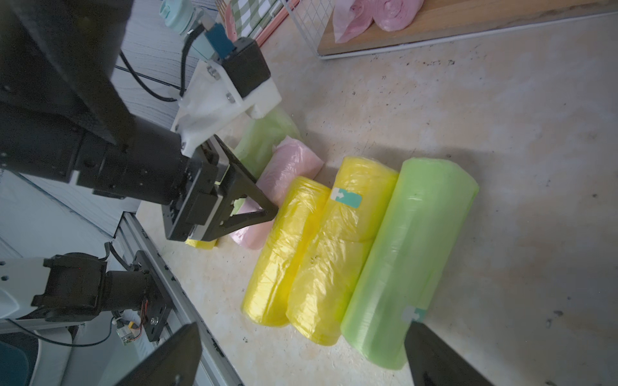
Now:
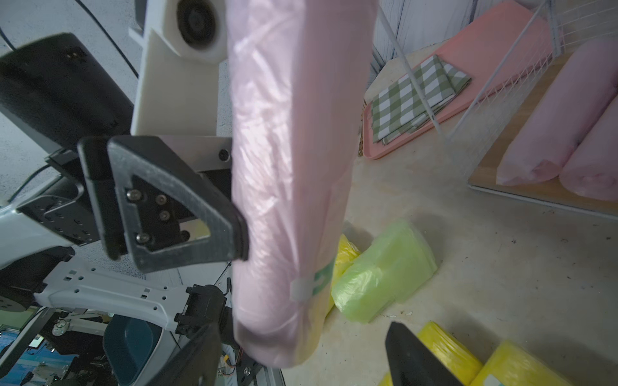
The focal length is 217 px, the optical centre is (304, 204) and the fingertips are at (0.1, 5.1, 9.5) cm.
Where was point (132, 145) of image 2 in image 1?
out of view
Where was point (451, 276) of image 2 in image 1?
[315, 142]
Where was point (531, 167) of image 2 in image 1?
[350, 4]
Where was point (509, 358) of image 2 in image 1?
[348, 166]
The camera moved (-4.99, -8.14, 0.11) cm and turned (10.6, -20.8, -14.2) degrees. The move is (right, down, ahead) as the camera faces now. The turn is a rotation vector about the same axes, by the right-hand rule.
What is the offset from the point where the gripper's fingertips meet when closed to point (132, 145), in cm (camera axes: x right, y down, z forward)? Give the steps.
Match in image 1: out of view, so can't triangulate
Depth by eye ~ 9.4 cm
Right of the camera ~ -7.5 cm
Down from the camera ~ -2.4 cm
Offset = (right, down, depth) - fingertips = (-7.5, -2.4, 9.4) - (0.1, 5.1, 9.5) = (-7.6, -7.5, -0.1) cm
Would the fingertips close on that exact spot? no
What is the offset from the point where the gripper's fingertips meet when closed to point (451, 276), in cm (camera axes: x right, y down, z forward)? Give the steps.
Match in image 1: (315, 142)
Lens distortion: small, but non-square pixels can throw off triangulation
Depth by eye ~ 24.6 cm
Right of the camera ~ 16.7 cm
Down from the camera ~ 7.6 cm
Offset = (right, down, depth) - fingertips = (16.7, 7.6, 24.6) - (0.1, 5.1, 9.5) = (16.6, 2.5, 15.1) cm
Would the fingertips close on that exact spot? no
